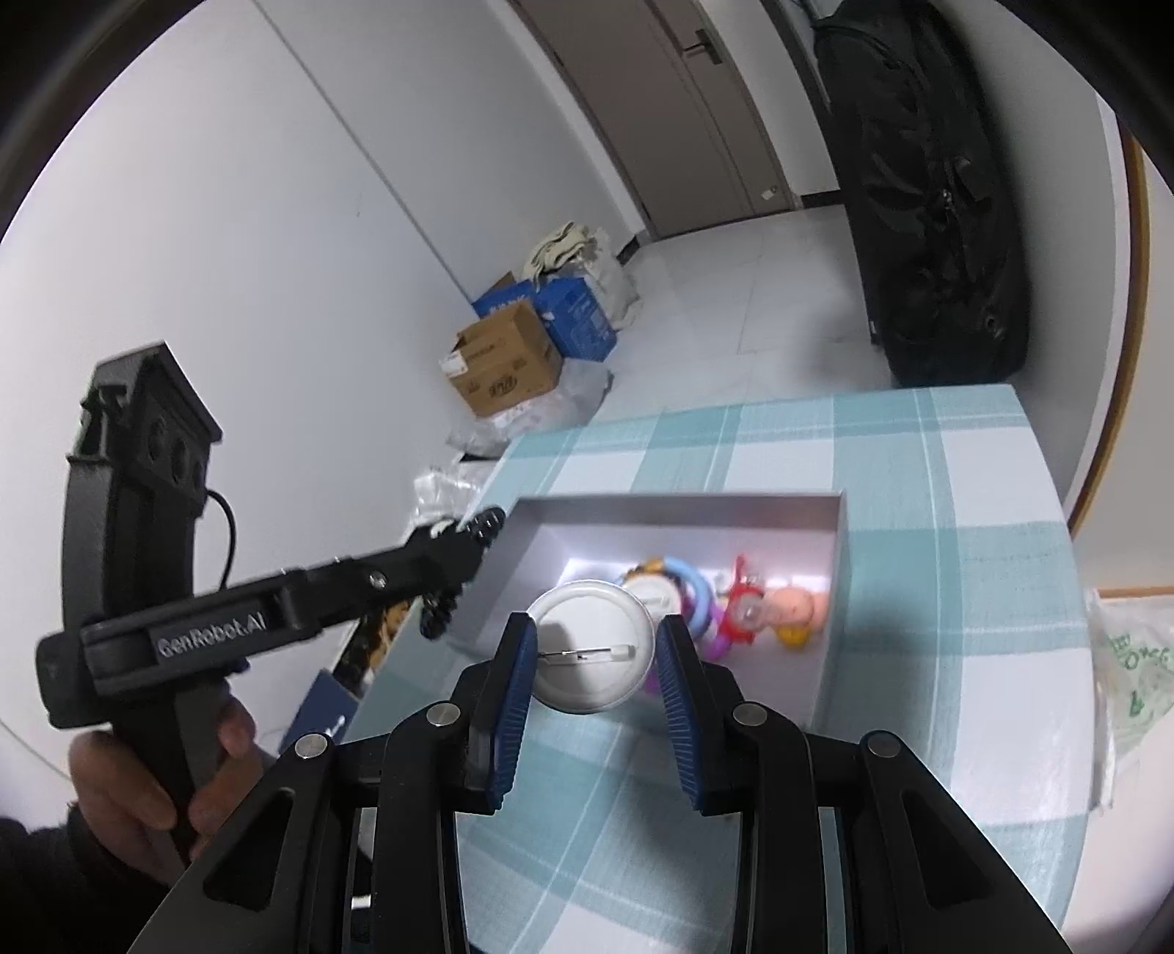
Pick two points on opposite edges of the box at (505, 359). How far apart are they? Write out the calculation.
Actual span: about 28.9 cm
Opposite edges: (456, 388), (548, 335)
Span in pixels = sqrt((548 - 456)^2 + (388 - 335)^2) = 106 px
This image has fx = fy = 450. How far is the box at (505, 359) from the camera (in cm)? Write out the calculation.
Depth = focal length * actual span / span in pixels = 450 * 28.9 / 106 = 122.7 cm
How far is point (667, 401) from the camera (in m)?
1.142
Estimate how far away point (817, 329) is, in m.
1.060
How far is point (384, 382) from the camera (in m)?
1.072
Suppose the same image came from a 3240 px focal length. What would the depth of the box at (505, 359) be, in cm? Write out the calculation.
Depth = focal length * actual span / span in pixels = 3240 * 28.9 / 106 = 883.4 cm
